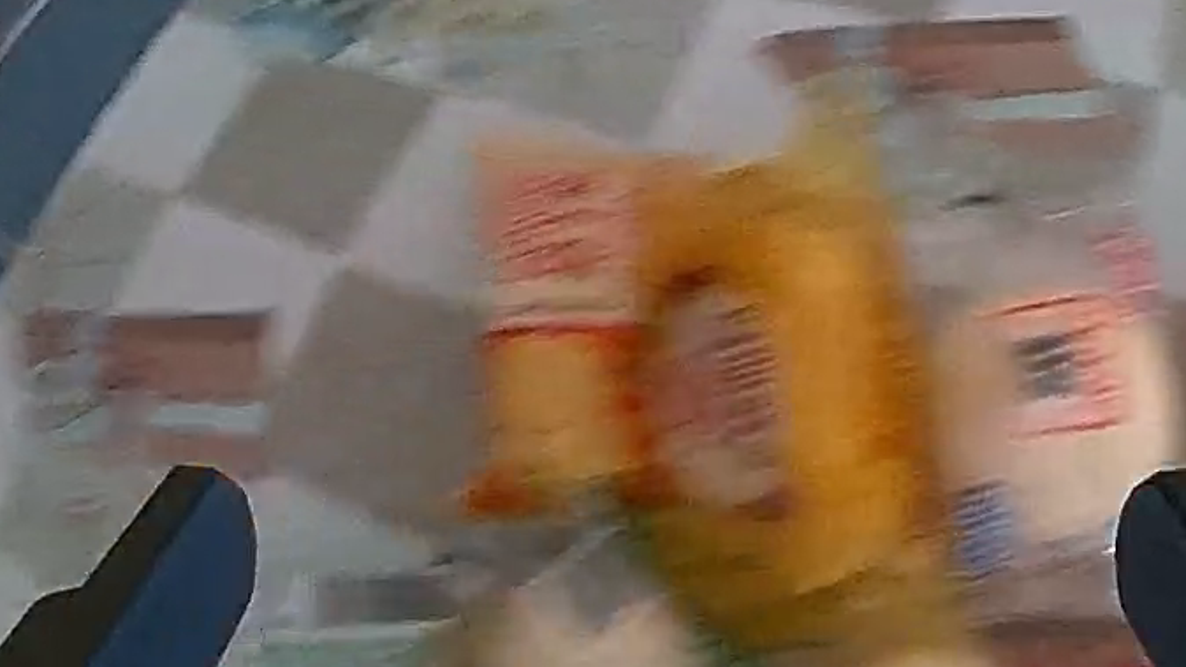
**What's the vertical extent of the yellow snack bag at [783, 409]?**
roughly 2.8 inches

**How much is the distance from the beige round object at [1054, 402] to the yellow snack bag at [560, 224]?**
roughly 4.6 inches

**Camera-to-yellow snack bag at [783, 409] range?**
roughly 7.7 inches

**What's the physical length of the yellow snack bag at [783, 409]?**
roughly 3.9 inches

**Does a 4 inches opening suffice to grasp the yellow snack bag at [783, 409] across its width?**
yes

